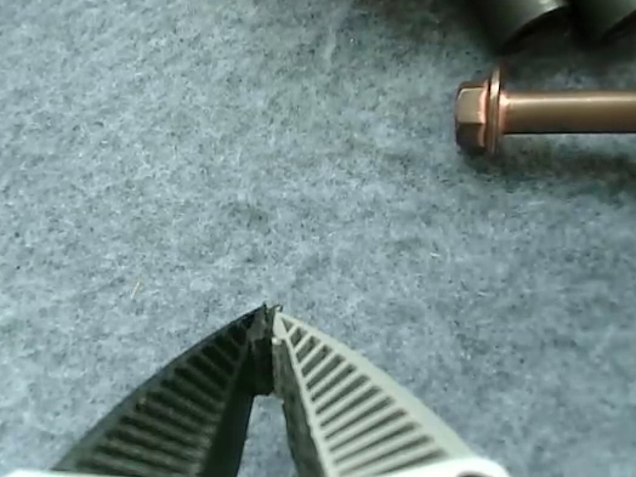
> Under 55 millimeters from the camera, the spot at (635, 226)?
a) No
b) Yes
a
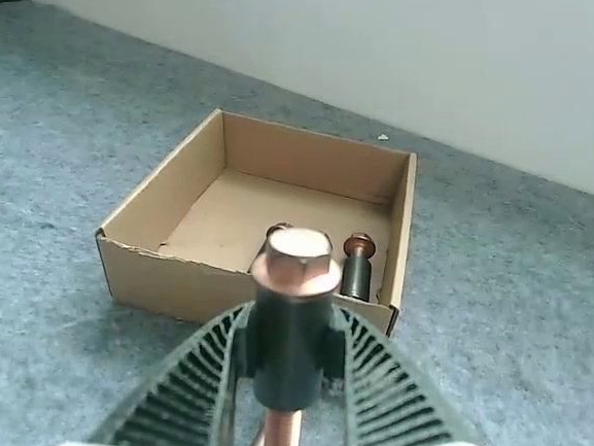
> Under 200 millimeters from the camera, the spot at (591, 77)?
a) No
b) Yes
a
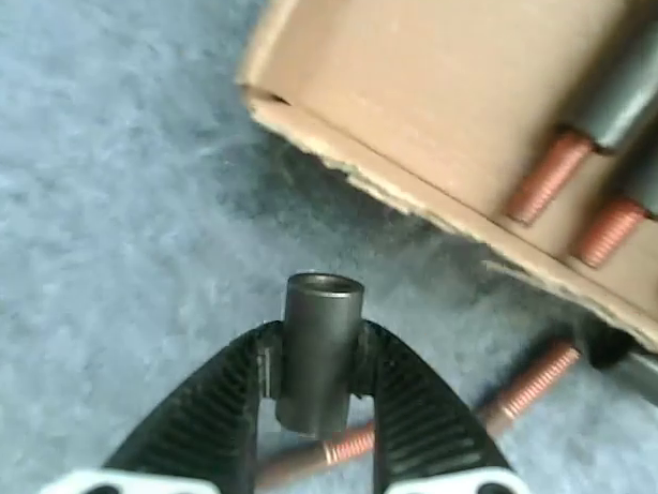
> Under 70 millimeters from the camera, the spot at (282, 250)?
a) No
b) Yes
a
